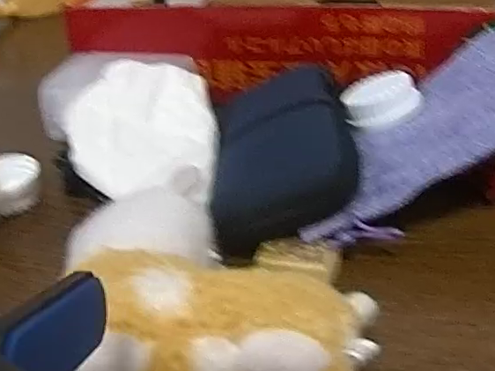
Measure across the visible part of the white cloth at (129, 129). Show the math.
Actual span ~ 8.0 cm
Endpoints: (63, 126), (217, 135)
Span in the image = sqrt((217 - 63)**2 + (135 - 126)**2) = 154 px
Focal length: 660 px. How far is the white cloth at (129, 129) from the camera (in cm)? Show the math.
Distance = focal length * actual span / span in the image = 660 * 8.0 / 154 = 34.3 cm
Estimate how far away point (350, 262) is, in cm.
28.2
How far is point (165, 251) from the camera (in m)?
0.22
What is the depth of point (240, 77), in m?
0.41
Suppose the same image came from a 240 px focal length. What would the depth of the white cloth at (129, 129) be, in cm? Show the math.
Distance = focal length * actual span / span in the image = 240 * 8.0 / 154 = 12.5 cm
